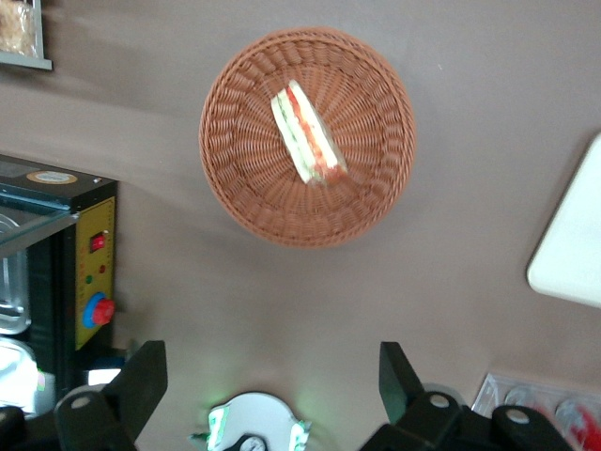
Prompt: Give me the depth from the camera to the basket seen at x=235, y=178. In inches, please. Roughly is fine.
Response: It's 21 in away.

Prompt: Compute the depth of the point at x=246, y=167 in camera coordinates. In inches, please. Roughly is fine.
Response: It's 22 in away.

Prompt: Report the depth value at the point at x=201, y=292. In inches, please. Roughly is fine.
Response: Somewhere near 25 in.

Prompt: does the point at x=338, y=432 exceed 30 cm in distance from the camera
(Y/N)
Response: Y

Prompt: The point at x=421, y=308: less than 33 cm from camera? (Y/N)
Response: N

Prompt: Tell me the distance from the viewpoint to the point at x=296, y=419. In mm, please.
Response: The depth is 707 mm.

